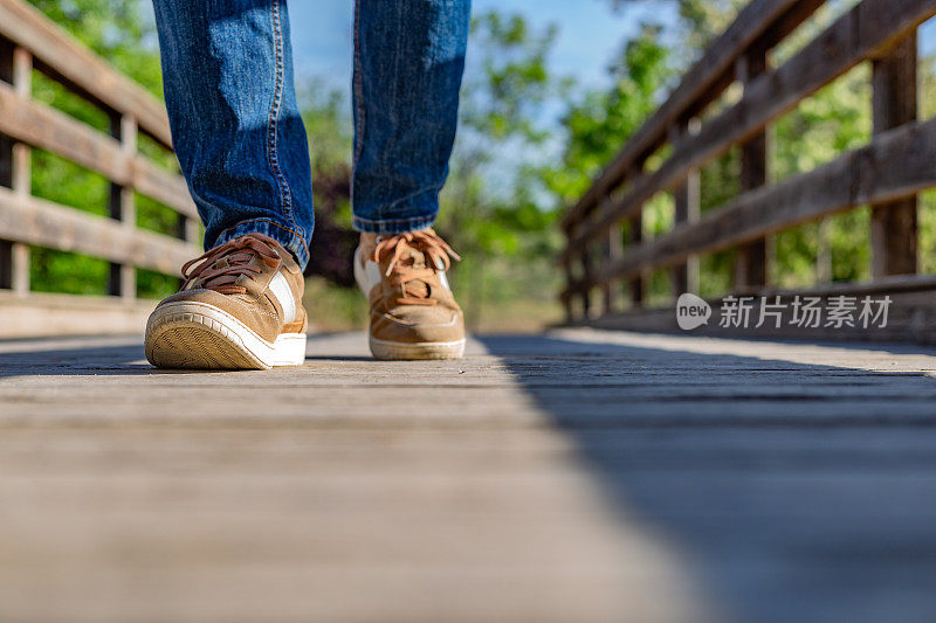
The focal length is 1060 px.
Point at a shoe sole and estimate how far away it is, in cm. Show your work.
Pixel: (214, 341)
Edges: (146, 331), (304, 354)
Apparent size = √((304 - 146)² + (354 - 331)²) = 160 px
Physical size ≈ 15.3 cm
Distance from the camera = focal length · physical size / apparent size = 1060 · 15.3 / 160 = 101.4 cm
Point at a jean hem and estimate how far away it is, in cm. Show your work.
Pixel: (273, 233)
Edges: (225, 229), (308, 247)
Apparent size = √((308 - 225)² + (247 - 229)²) = 85 px
Physical size ≈ 9.3 cm
Distance from the camera = focal length · physical size / apparent size = 1060 · 9.3 / 85 = 116.0 cm
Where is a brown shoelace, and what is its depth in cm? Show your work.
Pixel: (231, 263)
Edges: (183, 286), (275, 246)
Apparent size = √((275 - 183)² + (286 - 246)²) = 100 px
Physical size ≈ 10.3 cm
Distance from the camera = focal length · physical size / apparent size = 1060 · 10.3 / 100 = 109.2 cm
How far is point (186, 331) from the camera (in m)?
0.997
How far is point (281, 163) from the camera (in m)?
1.172
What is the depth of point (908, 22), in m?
1.455
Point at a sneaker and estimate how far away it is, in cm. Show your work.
Pixel: (233, 311)
Edges: (146, 352), (302, 278)
Apparent size = √((302 - 146)² + (352 - 278)²) = 173 px
Physical size ≈ 17.1 cm
Distance from the camera = focal length · physical size / apparent size = 1060 · 17.1 / 173 = 104.8 cm
